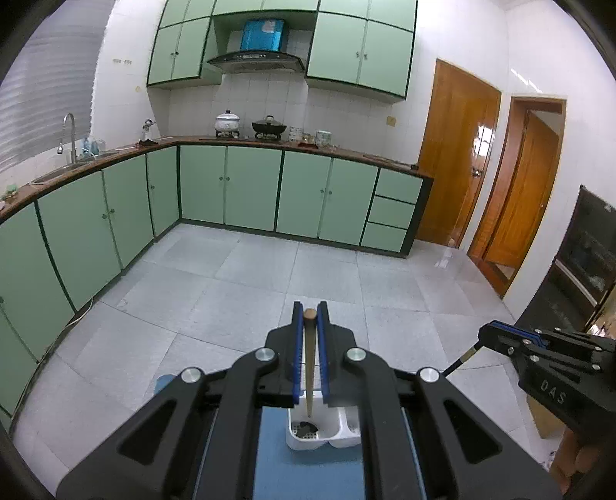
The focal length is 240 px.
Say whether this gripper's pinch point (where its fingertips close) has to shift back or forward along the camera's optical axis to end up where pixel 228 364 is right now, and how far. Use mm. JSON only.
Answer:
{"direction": "forward", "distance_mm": 821}

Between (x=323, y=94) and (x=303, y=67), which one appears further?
(x=323, y=94)

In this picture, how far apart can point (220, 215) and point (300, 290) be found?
40.69 inches

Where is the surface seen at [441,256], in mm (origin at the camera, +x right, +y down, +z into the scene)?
(1402, 39, 2245)

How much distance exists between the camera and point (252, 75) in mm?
1773

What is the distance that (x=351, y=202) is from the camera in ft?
5.965

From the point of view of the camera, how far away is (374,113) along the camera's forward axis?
1.894 m

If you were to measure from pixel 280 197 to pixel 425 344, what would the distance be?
4.882 feet

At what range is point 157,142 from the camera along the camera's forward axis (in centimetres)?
147.1

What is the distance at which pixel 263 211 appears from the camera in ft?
6.313

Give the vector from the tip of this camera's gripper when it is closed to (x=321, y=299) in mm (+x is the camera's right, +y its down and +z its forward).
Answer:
(74, 256, 1312)

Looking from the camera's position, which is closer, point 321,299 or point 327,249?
point 321,299

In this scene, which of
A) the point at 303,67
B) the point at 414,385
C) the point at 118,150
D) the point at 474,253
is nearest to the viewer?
the point at 414,385

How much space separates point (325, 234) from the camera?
198.3cm

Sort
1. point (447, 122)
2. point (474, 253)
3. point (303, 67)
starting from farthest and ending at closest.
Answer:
point (474, 253), point (447, 122), point (303, 67)

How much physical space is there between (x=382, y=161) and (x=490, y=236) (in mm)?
1757

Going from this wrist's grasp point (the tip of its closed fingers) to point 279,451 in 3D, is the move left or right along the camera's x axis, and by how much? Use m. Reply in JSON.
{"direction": "left", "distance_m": 0.052}

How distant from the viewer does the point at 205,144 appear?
1647mm

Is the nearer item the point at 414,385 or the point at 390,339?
the point at 414,385

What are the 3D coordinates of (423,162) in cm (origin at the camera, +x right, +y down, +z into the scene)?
(116.0, -91.5, 208.8)

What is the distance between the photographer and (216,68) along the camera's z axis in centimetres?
158.1

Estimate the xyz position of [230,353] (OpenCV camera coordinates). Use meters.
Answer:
(-0.375, 0.478, 1.004)

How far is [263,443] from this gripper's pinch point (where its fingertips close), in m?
0.365

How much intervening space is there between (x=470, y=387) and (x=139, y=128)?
3231 mm

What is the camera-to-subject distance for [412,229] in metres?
1.884

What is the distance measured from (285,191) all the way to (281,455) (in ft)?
5.704

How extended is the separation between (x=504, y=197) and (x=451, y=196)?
72.9cm
